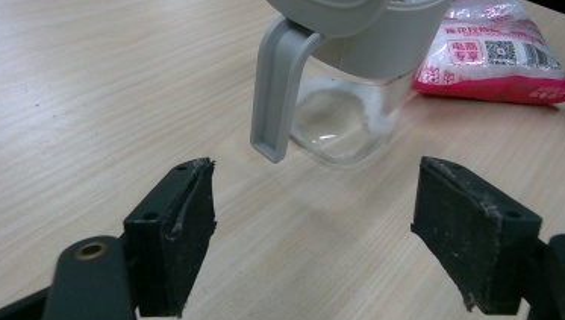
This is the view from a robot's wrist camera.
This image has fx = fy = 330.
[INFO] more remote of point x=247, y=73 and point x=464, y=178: point x=247, y=73
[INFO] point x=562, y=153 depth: 23.7cm
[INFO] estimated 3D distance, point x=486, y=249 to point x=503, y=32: 27.1cm
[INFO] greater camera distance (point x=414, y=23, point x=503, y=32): point x=503, y=32
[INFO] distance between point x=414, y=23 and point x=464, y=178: 8.6cm
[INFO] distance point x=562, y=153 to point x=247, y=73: 24.7cm
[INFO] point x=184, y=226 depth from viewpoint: 7.5cm
